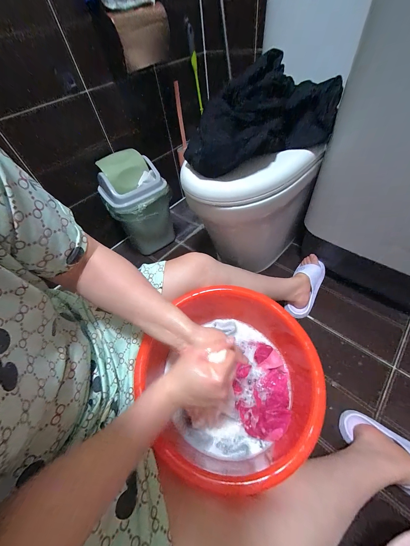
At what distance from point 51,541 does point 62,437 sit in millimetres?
134

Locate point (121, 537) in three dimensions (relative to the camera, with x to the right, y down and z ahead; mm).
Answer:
(-106, 335, 271)

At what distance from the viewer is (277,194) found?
55.7 centimetres

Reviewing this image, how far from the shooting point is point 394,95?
0.52 meters

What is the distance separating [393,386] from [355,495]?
362 millimetres

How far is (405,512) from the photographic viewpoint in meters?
0.45

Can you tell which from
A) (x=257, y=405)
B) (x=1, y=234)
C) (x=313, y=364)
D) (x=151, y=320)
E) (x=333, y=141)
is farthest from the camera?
(x=333, y=141)

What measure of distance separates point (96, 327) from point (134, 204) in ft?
1.66

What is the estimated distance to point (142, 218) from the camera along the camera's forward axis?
83.6 centimetres

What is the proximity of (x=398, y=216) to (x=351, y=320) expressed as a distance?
1.263 ft

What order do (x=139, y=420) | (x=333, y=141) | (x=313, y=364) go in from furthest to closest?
1. (x=333, y=141)
2. (x=313, y=364)
3. (x=139, y=420)

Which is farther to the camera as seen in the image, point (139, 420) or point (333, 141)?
point (333, 141)

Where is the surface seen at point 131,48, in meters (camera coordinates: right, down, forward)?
(-0.241, -0.741, 0.702)

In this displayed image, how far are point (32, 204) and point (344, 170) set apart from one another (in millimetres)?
835

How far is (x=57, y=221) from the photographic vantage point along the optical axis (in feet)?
0.96

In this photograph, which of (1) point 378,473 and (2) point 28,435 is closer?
(2) point 28,435

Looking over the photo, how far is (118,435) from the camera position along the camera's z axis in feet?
0.89

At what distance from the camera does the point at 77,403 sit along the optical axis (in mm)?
345

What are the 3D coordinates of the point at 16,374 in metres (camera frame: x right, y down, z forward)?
(-0.215, 0.116, 0.244)

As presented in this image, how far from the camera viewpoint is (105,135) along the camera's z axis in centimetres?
84.5

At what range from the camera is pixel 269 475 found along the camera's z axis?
0.32 metres

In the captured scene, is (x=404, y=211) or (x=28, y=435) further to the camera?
(x=404, y=211)

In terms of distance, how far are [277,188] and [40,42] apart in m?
0.83
